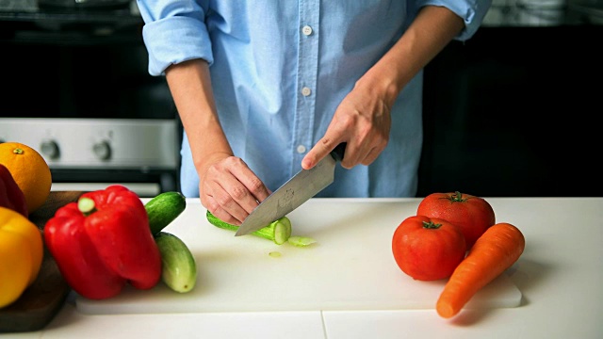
### Please report the distance between the lens and the kitchen knife. Tell me briefly.
Estimated at 1.34 m.

### what depth is the sliced cucumber near <266, 232> at
Tell me briefly.
1.31 m, roughly.

### How far is the kitchen knife near <293, 193> to the red bell pepper near <104, 243>? Tell me briefly.
Just about 0.26 m.

### What depth does the camera see the carrot at? Answer in a sentence.
The carrot sits about 1.20 m away.

### Could you estimate how far the red bell pepper near <104, 243> is from the camera? Tell me briefly.
1.15 m from the camera.

### Point <273, 8> vs point <117, 192>: is the first one nearer the camera? (Y/N)
N

### What is the distance between the camera and the red tomato near <460, 213>? Tell me briefly.
Maybe 1.28 m.

